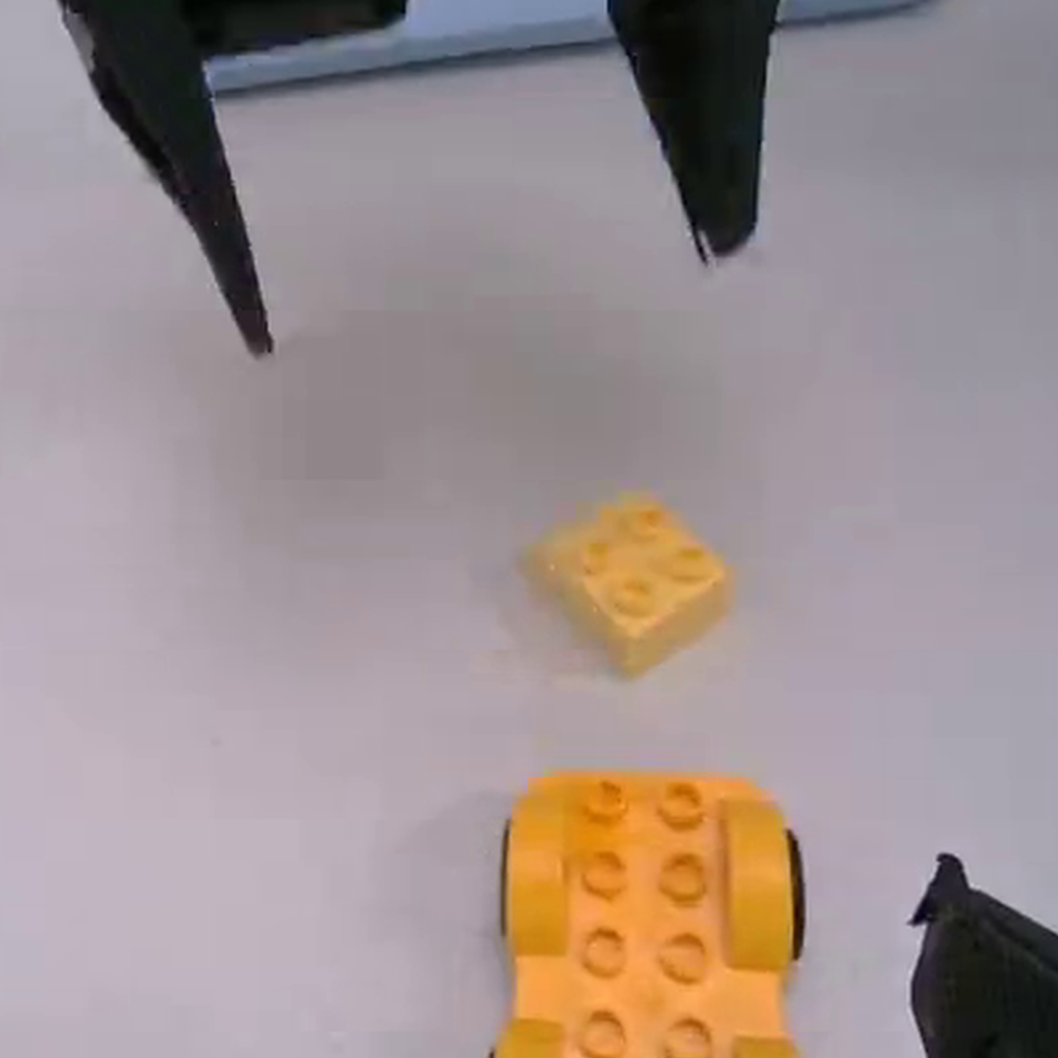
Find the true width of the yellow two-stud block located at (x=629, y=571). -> About 1.4 inches.
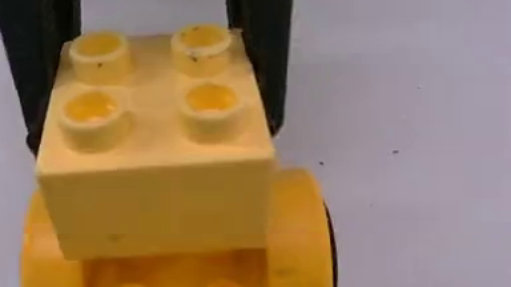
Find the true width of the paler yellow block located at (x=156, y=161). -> About 1.4 inches.
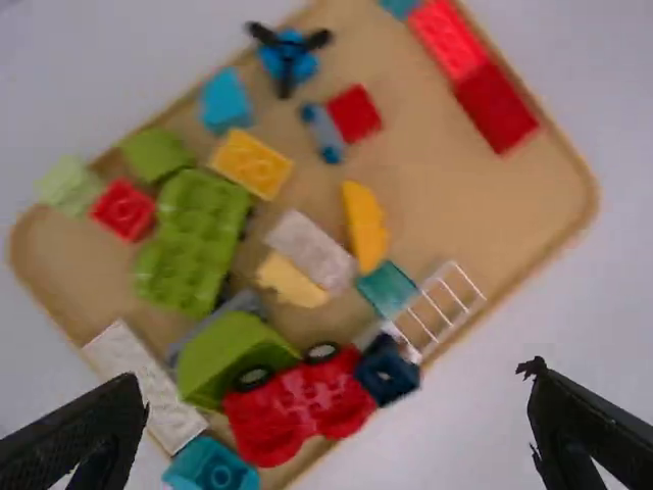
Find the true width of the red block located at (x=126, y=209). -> About 1.4 inches.
